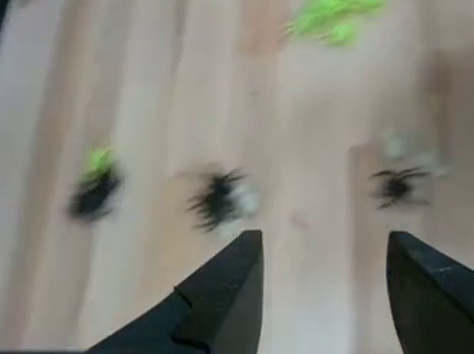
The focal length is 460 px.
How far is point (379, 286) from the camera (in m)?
0.262
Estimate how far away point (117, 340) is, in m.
0.060
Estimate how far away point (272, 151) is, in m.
0.310
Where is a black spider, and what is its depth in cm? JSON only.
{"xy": [214, 205], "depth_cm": 30.2}
